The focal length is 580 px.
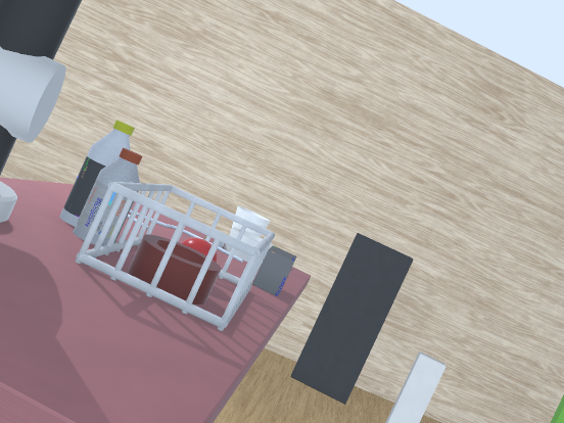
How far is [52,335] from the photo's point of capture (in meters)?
0.468

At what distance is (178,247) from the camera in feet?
2.627

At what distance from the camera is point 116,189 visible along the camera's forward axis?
67.7 cm

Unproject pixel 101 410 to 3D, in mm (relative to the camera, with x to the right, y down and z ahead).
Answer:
(-121, 134, 392)

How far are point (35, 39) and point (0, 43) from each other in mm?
37

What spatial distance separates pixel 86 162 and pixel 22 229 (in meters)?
0.167

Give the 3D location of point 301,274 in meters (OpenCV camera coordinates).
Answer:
(0.048, 0.152, 1.400)

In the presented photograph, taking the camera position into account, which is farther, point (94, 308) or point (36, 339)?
point (94, 308)

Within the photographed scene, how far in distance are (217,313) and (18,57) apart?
384 mm

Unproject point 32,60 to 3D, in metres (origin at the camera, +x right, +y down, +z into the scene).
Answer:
(-0.286, -0.172, 0.658)

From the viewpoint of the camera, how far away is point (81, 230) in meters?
0.800

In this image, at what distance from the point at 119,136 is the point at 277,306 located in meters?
0.364

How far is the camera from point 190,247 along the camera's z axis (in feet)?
2.690

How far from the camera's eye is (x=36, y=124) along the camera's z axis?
2.261 ft

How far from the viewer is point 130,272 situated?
2.420ft

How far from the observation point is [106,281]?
66.6cm

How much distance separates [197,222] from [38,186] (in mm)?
474

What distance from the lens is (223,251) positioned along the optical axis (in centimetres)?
120.0

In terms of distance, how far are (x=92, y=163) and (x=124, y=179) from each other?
3.20 inches
